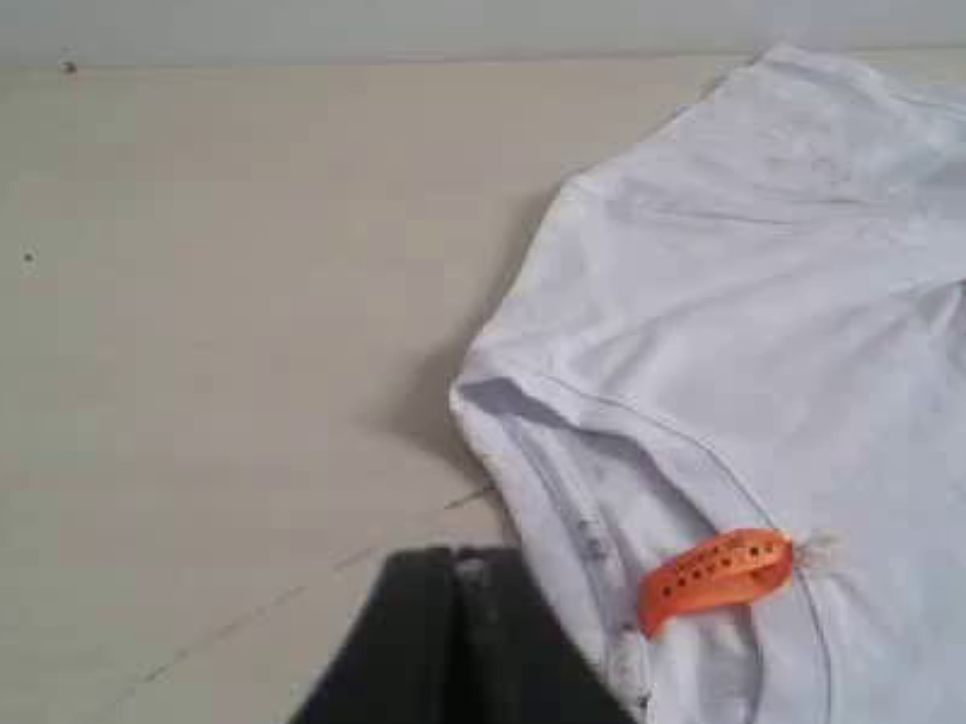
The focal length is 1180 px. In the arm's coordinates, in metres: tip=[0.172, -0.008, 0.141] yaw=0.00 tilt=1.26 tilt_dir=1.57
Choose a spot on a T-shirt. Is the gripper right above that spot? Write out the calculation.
T-shirt: pixel (880, 399)
Where the gripper would land: below the picture
Error right in the picture ~ 0.150 m
Error up in the picture ~ 0.229 m
Picture right, in the arm's axes = (cos(yaw), sin(yaw)) = (cos(0.00), sin(0.00)) = (1.000, 0.000)
Picture up, in the arm's axes = (-sin(yaw), cos(yaw)) = (0.000, 1.000)
Move = error right * picture right + error up * picture up = 0.150 * (1.000, 0.000) + 0.229 * (0.000, 1.000) = (0.150, 0.229) m
Goal = tip + move = (0.172, -0.008) + (0.150, 0.229) = (0.322, 0.221) m
Distance to move = sqrt(0.150**2 + 0.229**2) = 0.274 m
Lined up (within 0.02 m)? 0.274 >= 0.02, so no
